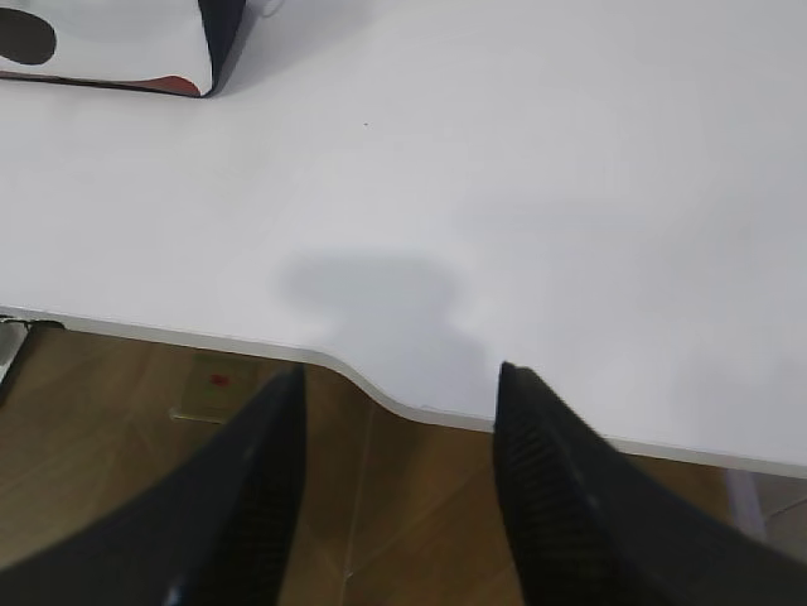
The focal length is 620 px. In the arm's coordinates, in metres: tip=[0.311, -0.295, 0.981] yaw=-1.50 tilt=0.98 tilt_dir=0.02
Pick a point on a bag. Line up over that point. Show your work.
Bag: pixel (153, 44)
Going straight down, the gripper lands at: (359, 554)
Gap right in the picture ≈ -0.139 m
Gap up in the picture ≈ 0.298 m
Picture right, in the arm's axes = (cos(yaw), sin(yaw)) = (cos(-1.50), sin(-1.50)) = (0.071, -0.997)
Picture up, in the arm's axes = (-sin(yaw), cos(yaw)) = (0.997, 0.071)
Move = gap right × picture right + gap up × picture up = -0.139 × (0.071, -0.997) + 0.298 × (0.997, 0.071) = (0.287, 0.160) m
Target = tip + move = (0.311, -0.295) + (0.287, 0.160) = (0.598, -0.135) m
Length of the move = √(0.287² + 0.160²) = 0.329 m
Lined up before moving (within 0.02 m)? 0.329 ≥ 0.02, so no
